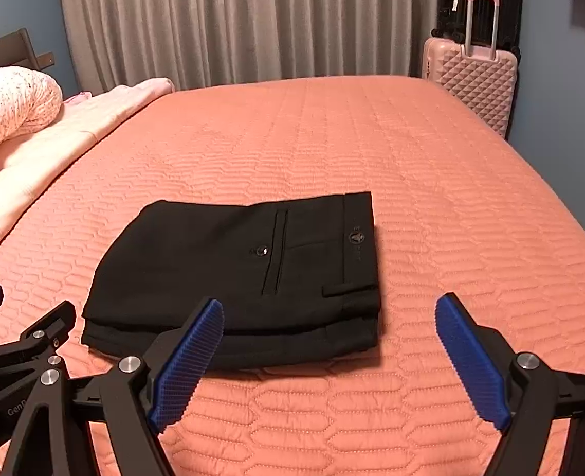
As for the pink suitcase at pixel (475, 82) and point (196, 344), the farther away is the pink suitcase at pixel (475, 82).
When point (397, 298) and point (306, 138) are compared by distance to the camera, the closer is point (397, 298).
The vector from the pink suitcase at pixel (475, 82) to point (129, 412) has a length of 144.7 cm.
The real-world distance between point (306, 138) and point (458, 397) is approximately 55.2 cm.
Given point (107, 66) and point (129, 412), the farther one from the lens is point (107, 66).
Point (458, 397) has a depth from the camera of 21.9 cm.
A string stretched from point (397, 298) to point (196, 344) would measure 25.6 cm.
